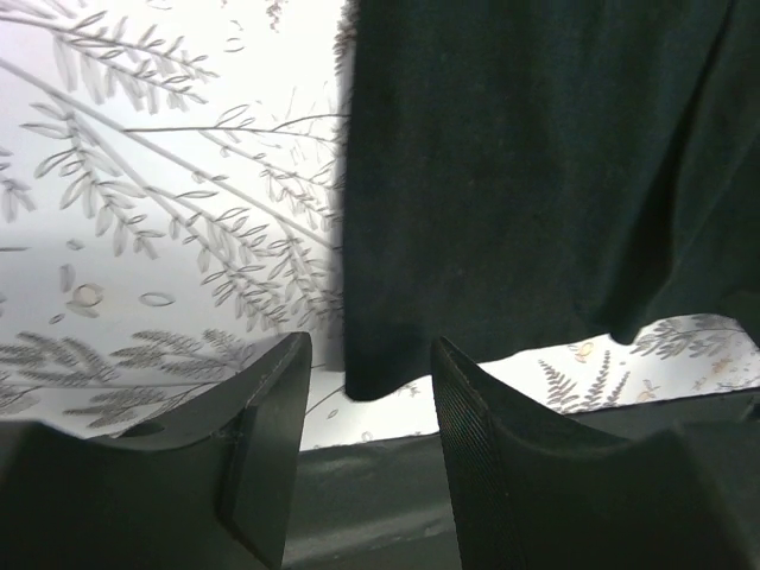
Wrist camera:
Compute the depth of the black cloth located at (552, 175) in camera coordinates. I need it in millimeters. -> 160 millimetres.
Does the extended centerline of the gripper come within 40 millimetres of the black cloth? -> Nope.
